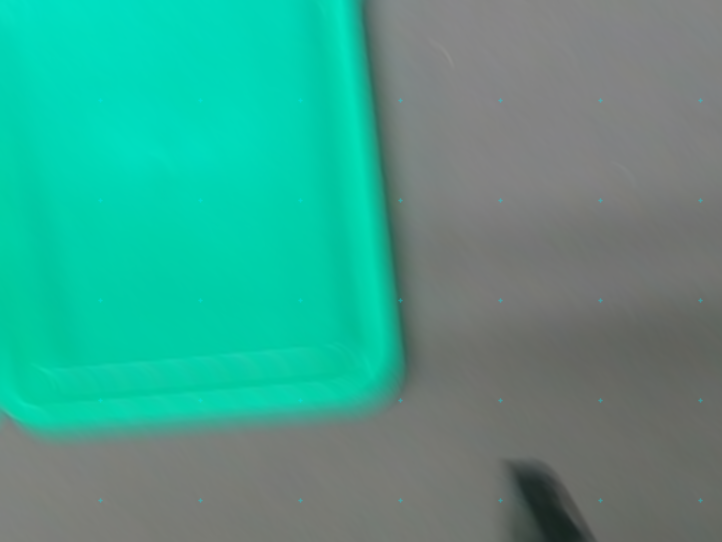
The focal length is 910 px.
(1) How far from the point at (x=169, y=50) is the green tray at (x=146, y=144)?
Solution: ~61 millimeters
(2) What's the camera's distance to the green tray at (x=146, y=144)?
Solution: ~559 millimeters
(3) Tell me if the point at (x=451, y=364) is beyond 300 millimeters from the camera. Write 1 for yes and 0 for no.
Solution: 1
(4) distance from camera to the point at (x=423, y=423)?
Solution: ~607 millimeters
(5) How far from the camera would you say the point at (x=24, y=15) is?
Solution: ~539 millimeters
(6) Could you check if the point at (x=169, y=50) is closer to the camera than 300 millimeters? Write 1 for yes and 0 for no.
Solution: 0
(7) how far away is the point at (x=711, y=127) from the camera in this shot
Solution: ~545 millimeters
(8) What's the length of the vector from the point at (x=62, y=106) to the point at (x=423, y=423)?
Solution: ~308 millimeters
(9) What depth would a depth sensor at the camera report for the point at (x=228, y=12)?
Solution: ~533 millimeters
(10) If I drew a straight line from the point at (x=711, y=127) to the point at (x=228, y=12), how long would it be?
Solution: ~296 millimeters
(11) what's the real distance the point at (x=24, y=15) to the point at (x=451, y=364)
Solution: ~347 millimeters
